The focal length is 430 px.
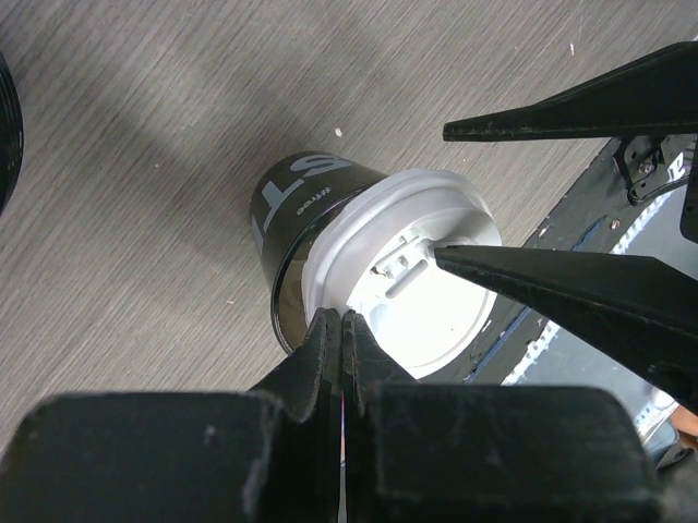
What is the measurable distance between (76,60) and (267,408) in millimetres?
198

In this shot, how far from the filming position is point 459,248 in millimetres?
153

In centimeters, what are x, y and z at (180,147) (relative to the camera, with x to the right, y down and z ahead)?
(-8.1, -5.6, 20.4)

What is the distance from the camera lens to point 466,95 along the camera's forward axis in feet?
0.882

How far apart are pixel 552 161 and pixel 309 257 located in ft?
0.855

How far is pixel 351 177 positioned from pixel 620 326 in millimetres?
110

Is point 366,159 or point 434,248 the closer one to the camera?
point 434,248

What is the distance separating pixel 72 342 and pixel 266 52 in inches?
6.87

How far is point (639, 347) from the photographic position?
105mm

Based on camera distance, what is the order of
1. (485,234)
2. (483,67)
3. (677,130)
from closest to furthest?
(677,130) < (485,234) < (483,67)

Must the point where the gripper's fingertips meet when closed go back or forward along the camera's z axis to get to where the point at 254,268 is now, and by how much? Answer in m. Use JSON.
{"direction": "forward", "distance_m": 0.098}

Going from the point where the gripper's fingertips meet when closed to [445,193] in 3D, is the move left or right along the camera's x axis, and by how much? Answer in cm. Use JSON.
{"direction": "right", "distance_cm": 3.6}

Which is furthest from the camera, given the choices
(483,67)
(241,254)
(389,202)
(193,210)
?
(483,67)

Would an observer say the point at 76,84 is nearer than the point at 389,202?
No

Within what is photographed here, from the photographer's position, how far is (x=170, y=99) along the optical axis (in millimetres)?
194

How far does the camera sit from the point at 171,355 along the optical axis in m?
0.244

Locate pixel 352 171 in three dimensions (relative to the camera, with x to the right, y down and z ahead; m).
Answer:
(0.001, -0.040, 0.185)

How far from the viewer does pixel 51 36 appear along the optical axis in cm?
16.6

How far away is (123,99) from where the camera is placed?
0.609ft

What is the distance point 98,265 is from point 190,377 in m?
0.087

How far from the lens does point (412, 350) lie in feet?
0.559

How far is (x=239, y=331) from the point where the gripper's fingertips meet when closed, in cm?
12.9

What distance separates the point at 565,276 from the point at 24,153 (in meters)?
0.212

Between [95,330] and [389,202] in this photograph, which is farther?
[95,330]

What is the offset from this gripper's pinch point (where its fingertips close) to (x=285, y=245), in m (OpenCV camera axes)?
(-0.022, -0.025, 0.017)

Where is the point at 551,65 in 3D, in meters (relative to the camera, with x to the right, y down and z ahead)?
(0.139, -0.136, 0.292)

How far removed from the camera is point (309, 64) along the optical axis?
217 millimetres
